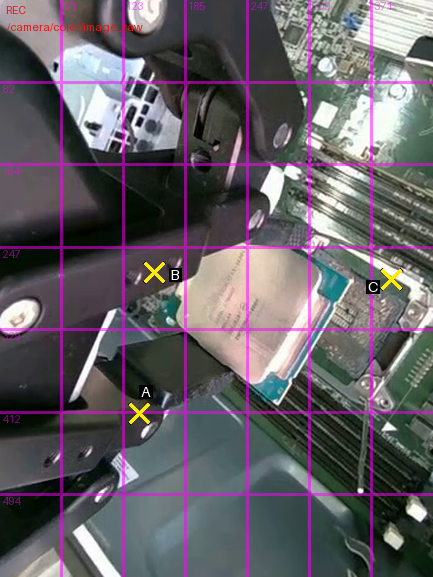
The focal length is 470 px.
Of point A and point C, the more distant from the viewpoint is point C.
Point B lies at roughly 8.2 cm from the camera.
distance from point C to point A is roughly 18.2 cm
